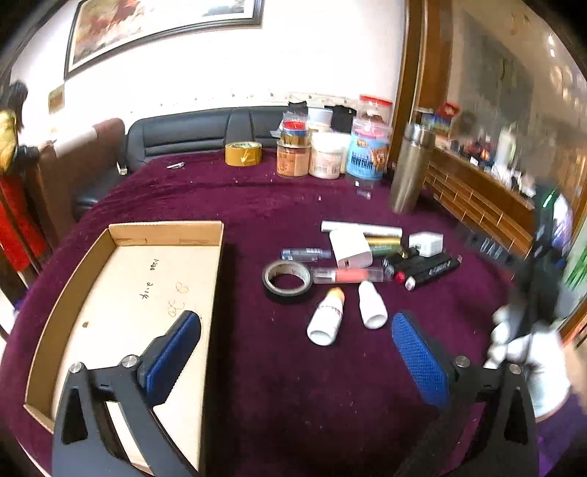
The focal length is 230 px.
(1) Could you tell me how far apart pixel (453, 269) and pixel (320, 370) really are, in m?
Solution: Around 0.285 m
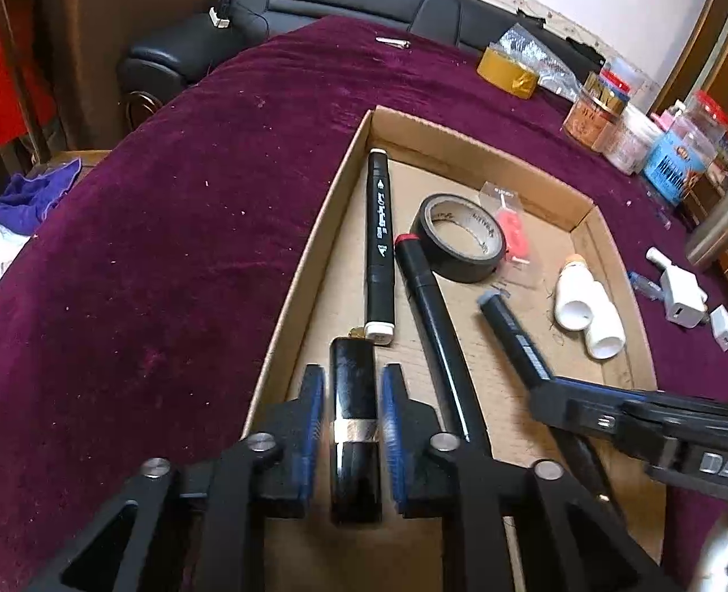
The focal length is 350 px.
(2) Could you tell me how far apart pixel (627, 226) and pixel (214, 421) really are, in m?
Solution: Around 0.453 m
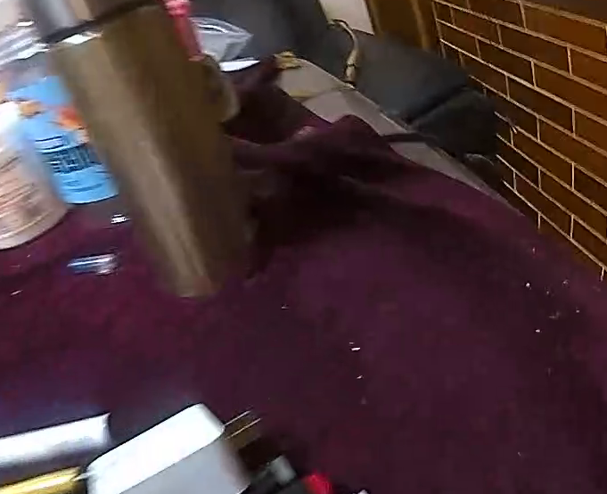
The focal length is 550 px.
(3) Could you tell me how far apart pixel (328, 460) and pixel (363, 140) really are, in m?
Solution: Around 0.219 m
